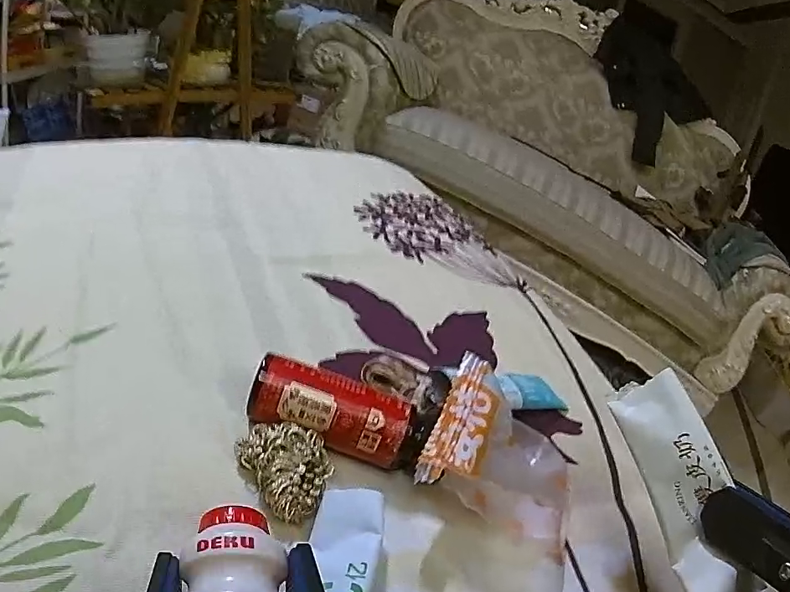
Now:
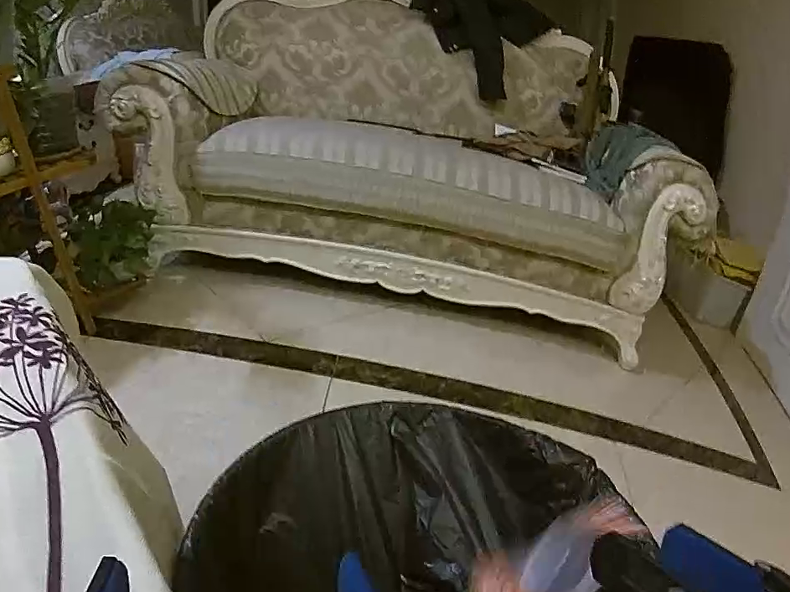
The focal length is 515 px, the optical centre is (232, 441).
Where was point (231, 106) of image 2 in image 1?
[415, 90]
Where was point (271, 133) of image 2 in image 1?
[454, 128]
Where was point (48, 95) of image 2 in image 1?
[276, 27]
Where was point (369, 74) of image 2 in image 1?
[540, 103]
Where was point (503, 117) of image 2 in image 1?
[645, 181]
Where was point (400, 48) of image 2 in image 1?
[574, 89]
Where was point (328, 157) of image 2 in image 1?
[500, 167]
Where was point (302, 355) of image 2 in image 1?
hidden
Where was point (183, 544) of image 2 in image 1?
hidden
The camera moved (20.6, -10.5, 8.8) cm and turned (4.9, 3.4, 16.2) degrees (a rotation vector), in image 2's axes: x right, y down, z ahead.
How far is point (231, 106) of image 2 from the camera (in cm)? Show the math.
Same point in image 1: (415, 90)
Lens distortion: too large to triangulate
Estimated depth ≈ 142.2 cm
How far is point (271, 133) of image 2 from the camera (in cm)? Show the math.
Same point in image 1: (454, 128)
Lens distortion: too large to triangulate
Estimated depth ≈ 125.3 cm
